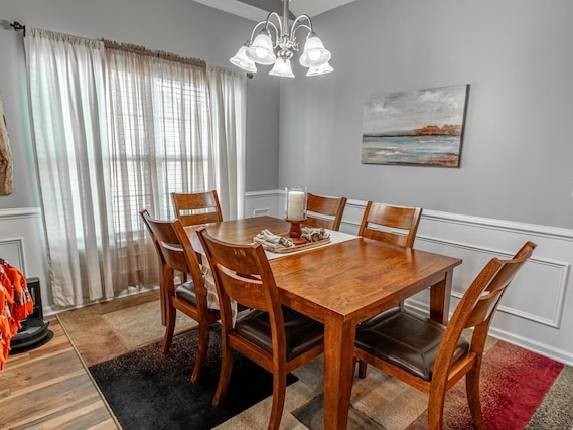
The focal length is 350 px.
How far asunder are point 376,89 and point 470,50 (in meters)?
0.79

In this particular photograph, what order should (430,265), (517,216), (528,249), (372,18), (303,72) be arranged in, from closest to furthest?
(528,249), (430,265), (517,216), (372,18), (303,72)

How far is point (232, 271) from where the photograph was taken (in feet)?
5.13

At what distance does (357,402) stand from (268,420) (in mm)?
484

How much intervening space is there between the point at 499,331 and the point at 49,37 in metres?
3.84

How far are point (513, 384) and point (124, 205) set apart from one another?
119 inches

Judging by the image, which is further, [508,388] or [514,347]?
[514,347]

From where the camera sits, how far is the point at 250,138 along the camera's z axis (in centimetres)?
379

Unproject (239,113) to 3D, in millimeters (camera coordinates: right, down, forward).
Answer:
(-487, -1047, 3592)

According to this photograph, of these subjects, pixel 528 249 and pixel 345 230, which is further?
pixel 345 230

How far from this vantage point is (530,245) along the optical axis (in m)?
1.40

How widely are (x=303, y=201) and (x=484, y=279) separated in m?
1.10

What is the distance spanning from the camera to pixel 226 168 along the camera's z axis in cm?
354

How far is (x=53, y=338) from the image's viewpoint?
2419 millimetres

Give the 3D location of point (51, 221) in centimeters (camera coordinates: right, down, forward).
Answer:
(-176, 5, 263)

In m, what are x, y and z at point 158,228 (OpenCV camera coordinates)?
(-0.67, 0.07, 1.84)

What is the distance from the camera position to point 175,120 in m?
3.15

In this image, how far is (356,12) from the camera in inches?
123

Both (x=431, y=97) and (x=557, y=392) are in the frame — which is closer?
(x=557, y=392)

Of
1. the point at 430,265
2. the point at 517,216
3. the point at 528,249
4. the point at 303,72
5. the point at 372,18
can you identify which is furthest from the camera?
the point at 303,72

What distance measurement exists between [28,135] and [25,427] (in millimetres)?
1893

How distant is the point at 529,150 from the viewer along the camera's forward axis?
2.28 m

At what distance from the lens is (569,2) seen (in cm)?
205
